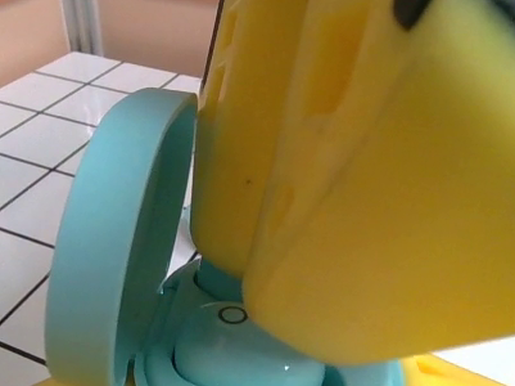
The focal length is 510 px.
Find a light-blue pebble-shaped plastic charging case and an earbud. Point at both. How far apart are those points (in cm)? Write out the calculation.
Light-blue pebble-shaped plastic charging case: pixel (116, 317), depth: about 5.5 cm
Earbud: pixel (224, 354), depth: about 6.5 cm
Offset across the image: about 1.3 cm
Depth offset = 6.5 - 5.5 = 1.0 cm
Distance = sqrt(offset across the image^2 + depth offset^2) = sqrt(1.3^2 + 1.0^2) = 1.6 cm
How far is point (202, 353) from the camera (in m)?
0.065
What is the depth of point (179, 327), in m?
0.073
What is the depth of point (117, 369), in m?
0.064
